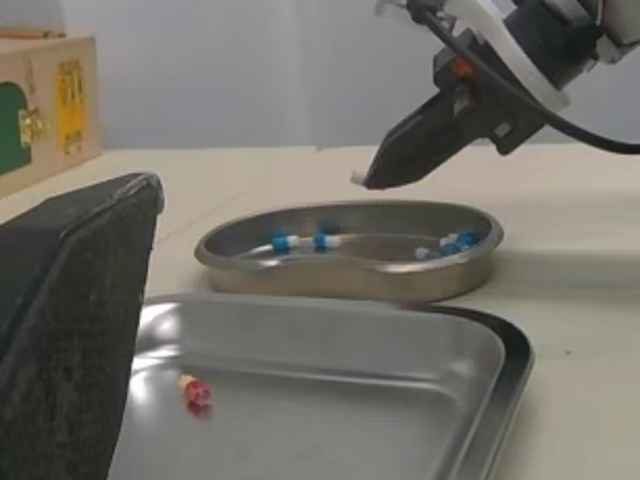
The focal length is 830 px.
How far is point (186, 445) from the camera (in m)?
0.309
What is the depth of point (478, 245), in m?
0.421
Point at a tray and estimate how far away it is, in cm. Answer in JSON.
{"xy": [370, 266], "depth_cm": 40.6}
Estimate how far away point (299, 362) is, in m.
0.357
